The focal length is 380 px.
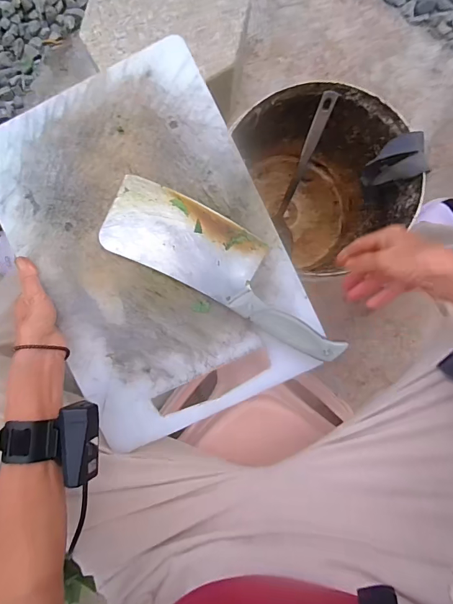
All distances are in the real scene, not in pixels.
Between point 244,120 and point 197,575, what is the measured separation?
545 millimetres

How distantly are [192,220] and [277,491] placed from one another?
0.987 feet

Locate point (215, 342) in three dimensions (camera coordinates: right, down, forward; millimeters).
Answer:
(-17, 41, 440)

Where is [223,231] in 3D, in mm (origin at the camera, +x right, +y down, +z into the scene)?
(-6, -79, 411)

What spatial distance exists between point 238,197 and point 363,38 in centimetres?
66.4

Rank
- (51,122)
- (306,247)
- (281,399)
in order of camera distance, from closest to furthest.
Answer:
1. (51,122)
2. (281,399)
3. (306,247)

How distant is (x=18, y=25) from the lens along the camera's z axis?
76.8 cm

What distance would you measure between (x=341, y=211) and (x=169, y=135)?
1.678 ft

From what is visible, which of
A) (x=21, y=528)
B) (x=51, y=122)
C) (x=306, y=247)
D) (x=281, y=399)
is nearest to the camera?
(x=21, y=528)

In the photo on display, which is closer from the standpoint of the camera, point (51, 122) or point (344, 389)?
point (51, 122)

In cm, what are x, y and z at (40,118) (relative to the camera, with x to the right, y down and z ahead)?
(-20.8, -20.6, 37.5)

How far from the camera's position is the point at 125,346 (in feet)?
1.40

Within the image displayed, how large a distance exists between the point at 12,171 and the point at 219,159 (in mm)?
234

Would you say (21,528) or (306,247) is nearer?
(21,528)

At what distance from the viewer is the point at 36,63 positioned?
78.6 cm

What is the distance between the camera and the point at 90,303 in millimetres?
412

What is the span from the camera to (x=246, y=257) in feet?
1.37

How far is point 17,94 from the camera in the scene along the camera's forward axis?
2.579 ft

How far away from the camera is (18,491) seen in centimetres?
33.7

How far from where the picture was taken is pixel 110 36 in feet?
1.88

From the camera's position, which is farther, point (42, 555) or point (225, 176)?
point (225, 176)

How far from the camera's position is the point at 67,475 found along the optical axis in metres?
0.35

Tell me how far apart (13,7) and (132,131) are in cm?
75.5
